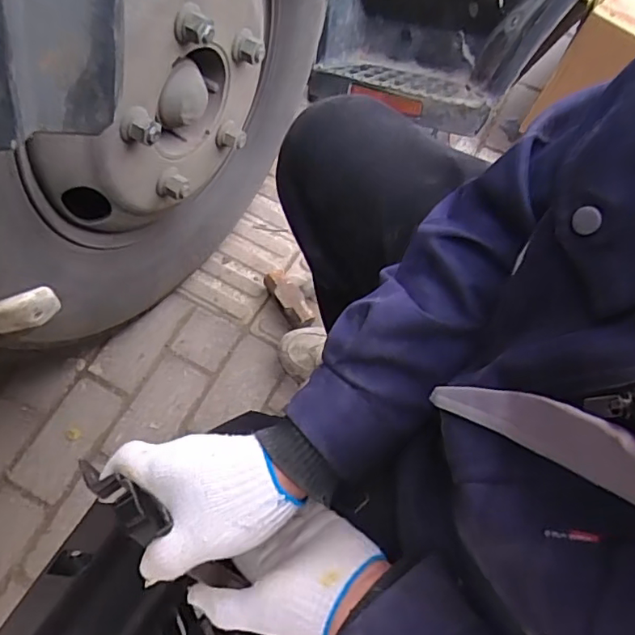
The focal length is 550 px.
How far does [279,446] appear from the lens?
392mm

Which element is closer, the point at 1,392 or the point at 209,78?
the point at 209,78

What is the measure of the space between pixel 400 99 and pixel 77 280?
0.655 metres

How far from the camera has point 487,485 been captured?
0.287 metres

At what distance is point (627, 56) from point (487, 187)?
0.696m

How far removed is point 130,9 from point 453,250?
0.392 metres

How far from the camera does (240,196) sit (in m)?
0.946

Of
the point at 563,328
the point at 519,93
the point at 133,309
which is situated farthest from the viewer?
the point at 519,93

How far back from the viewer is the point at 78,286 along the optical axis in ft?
2.297

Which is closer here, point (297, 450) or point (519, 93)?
point (297, 450)

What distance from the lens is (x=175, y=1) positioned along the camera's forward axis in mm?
563

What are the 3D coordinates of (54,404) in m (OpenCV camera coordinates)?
(-0.431, 0.142, 0.902)

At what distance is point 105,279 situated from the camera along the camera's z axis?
0.744m

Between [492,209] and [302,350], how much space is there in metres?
0.545

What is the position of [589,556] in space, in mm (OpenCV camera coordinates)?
(113, 100, 229)

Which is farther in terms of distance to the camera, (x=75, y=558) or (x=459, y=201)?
(x=75, y=558)

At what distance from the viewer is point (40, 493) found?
0.849 m

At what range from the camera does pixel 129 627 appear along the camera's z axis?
2.351 feet

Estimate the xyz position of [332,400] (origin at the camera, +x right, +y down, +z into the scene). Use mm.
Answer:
(11, 61, 403)

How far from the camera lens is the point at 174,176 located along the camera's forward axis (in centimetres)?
69.9

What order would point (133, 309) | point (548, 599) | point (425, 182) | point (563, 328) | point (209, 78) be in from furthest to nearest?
point (133, 309), point (209, 78), point (425, 182), point (563, 328), point (548, 599)

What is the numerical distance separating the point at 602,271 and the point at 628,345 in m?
0.050

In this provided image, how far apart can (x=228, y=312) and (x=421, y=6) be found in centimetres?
69.0
